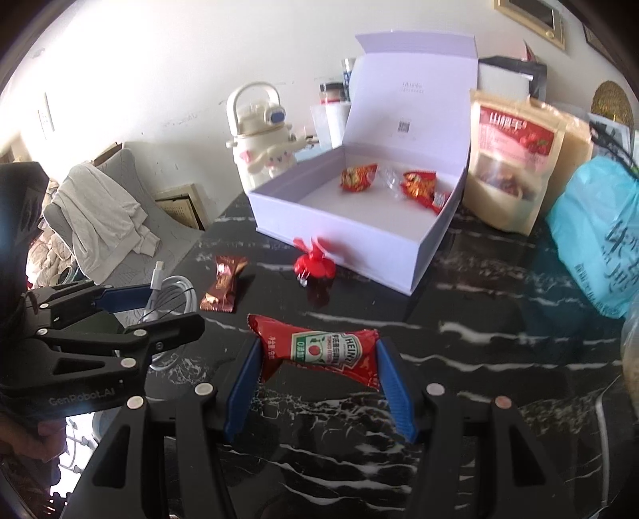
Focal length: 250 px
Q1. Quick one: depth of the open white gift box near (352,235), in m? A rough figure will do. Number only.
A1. 0.22

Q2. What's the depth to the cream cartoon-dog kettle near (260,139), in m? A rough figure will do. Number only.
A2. 0.30

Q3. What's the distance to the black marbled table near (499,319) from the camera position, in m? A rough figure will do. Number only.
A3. 0.18

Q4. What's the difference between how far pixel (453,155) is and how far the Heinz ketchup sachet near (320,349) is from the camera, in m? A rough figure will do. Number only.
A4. 0.18

